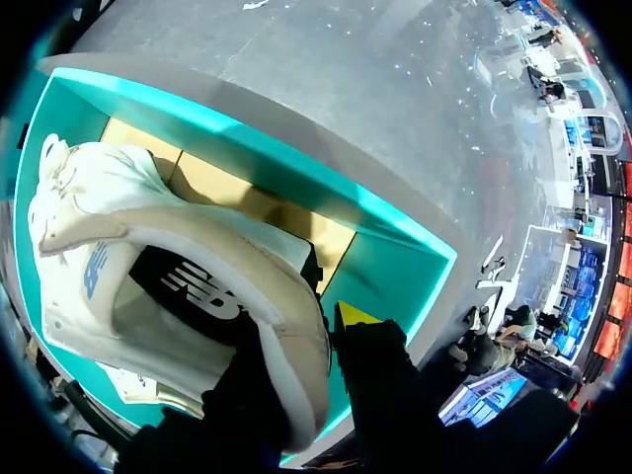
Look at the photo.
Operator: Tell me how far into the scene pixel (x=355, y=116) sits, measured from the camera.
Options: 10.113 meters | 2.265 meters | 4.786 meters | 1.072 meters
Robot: 1.072 meters
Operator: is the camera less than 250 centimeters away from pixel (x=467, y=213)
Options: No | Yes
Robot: Yes
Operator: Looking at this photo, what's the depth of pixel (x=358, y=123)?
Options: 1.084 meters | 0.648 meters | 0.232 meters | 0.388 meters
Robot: 1.084 meters
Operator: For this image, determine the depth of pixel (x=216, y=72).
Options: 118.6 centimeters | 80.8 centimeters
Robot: 80.8 centimeters
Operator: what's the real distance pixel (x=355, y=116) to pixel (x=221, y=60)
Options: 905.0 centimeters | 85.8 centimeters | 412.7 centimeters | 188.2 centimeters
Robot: 85.8 centimeters
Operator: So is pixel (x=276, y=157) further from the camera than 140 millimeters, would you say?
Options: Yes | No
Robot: No
